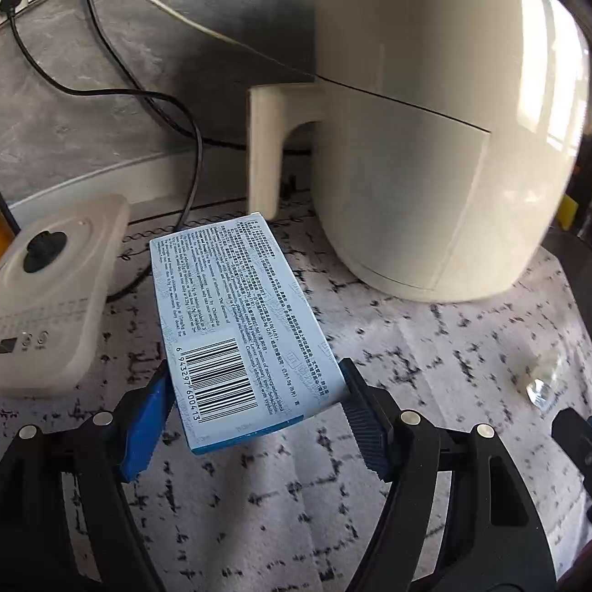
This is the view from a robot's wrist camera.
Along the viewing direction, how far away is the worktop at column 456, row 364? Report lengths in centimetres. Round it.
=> About 15 centimetres.
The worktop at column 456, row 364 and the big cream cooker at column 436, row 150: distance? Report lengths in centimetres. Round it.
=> Roughly 14 centimetres.
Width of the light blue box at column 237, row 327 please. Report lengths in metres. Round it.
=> My estimate is 0.06 metres.
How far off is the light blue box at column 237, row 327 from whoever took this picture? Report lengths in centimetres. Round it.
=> I'd say 11 centimetres.
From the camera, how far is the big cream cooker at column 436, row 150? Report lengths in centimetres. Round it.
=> It's roughly 10 centimetres from the lens.
